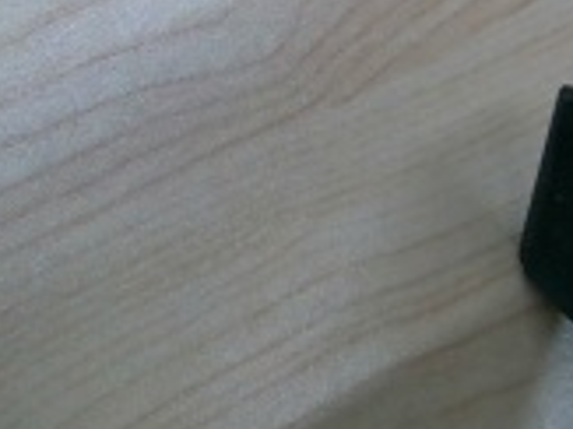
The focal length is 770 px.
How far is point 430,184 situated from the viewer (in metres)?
0.110

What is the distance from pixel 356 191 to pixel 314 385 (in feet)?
0.085

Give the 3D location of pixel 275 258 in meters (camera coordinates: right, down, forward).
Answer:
(-0.002, 0.006, 0.102)

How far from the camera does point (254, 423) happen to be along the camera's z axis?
9.6cm

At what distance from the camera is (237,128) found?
0.347 feet

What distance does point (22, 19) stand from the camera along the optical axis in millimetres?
102

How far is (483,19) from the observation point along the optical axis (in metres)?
0.120

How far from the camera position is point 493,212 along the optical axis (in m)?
0.111

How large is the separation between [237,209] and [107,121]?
0.83 inches

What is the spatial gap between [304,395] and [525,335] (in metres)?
0.030

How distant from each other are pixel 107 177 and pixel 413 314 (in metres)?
0.043

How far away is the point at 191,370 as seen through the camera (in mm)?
96

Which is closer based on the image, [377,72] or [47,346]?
[47,346]

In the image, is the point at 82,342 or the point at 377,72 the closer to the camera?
the point at 82,342

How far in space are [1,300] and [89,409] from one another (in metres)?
0.017

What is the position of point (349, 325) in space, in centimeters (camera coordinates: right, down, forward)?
(0.7, 1.4, 10.2)

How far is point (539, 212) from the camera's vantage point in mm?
94

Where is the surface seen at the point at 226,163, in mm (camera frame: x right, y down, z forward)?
(-8, -7, 104)

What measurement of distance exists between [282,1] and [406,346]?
5.1 cm

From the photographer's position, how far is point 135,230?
9.8 centimetres
